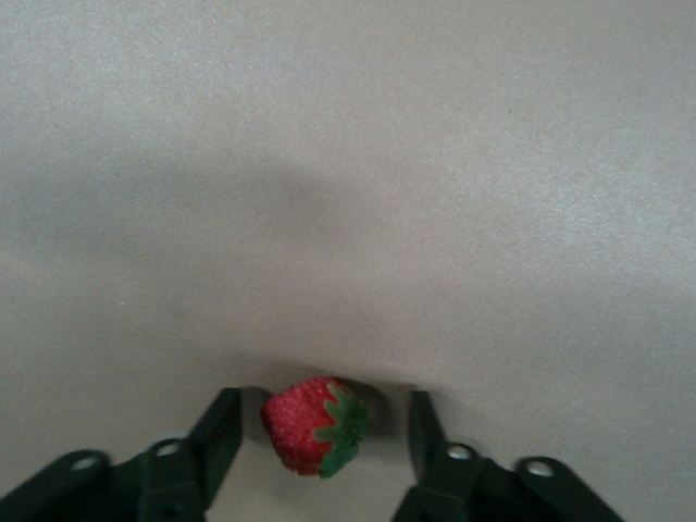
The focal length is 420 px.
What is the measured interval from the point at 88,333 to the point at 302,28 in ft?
0.429

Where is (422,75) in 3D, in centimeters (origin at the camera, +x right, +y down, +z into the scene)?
(2.3, -6.1, 13.4)

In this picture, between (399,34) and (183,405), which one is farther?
(183,405)

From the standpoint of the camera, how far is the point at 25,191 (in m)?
0.146

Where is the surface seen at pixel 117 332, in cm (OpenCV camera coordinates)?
(-8.6, 2.4, 15.4)

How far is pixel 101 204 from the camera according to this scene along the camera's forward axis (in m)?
0.146

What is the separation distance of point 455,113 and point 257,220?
0.244 feet

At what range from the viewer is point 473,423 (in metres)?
0.153

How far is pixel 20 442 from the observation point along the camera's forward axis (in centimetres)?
16.2

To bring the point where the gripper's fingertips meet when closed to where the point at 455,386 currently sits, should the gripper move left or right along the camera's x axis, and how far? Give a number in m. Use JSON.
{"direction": "right", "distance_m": 0.048}

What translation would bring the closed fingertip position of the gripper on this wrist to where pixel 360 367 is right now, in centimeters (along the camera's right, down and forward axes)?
(1.4, -2.6, -1.3)

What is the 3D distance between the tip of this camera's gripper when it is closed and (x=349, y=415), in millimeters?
29

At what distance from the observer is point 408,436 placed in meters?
0.155

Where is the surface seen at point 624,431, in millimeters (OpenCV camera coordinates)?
(99, 60, 151)

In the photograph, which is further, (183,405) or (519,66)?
(183,405)

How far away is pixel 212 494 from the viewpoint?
12.6 cm

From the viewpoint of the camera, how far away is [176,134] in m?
0.141

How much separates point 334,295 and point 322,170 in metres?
0.043

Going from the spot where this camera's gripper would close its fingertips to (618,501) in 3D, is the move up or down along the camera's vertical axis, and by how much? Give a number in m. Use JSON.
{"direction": "down", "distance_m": 0.026}

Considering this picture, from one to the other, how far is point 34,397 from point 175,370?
0.057 meters

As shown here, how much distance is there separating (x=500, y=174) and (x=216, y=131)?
0.095 metres

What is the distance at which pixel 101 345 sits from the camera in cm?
15.5

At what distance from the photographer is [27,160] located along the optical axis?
145 mm
